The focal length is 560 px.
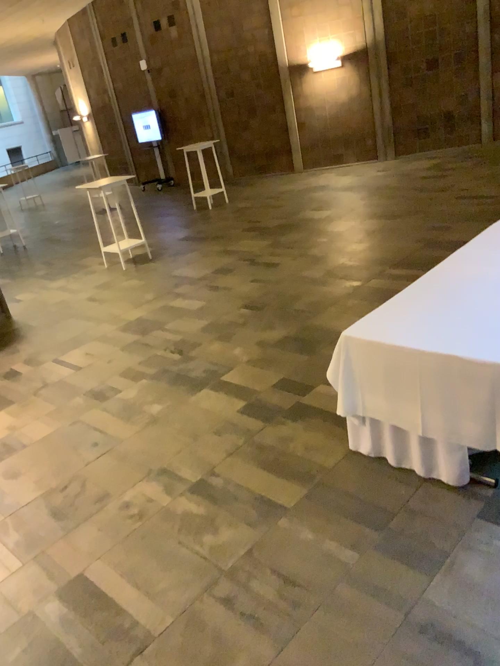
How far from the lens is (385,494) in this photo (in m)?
2.76

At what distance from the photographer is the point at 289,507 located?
9.19 feet

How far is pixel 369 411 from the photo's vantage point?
9.45ft

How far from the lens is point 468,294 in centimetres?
298

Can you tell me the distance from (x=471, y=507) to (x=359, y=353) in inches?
34.2

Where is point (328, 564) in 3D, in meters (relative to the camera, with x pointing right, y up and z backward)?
(0.35, -1.04, -2.43)

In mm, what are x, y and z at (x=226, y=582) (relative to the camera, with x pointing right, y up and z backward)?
(-97, -1129, -2443)

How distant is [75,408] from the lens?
13.9 ft

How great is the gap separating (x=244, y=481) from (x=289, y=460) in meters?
0.28

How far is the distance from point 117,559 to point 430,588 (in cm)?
144

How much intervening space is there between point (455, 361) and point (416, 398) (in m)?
0.31

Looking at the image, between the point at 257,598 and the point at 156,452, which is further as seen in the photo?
the point at 156,452

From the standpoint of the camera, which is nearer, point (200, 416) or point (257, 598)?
point (257, 598)

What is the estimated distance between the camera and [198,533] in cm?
275

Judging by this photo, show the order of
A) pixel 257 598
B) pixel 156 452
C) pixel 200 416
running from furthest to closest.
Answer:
1. pixel 200 416
2. pixel 156 452
3. pixel 257 598

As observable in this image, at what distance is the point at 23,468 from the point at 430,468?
2.51 m

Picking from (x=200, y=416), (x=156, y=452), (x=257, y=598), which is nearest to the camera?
(x=257, y=598)

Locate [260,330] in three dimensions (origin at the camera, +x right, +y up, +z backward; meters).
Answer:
(0.10, -0.04, -4.88)

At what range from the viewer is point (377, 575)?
2.33 metres

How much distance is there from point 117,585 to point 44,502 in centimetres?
90

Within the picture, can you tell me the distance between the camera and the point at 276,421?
3.56 m

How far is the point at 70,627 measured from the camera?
2.38m

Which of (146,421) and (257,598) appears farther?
(146,421)
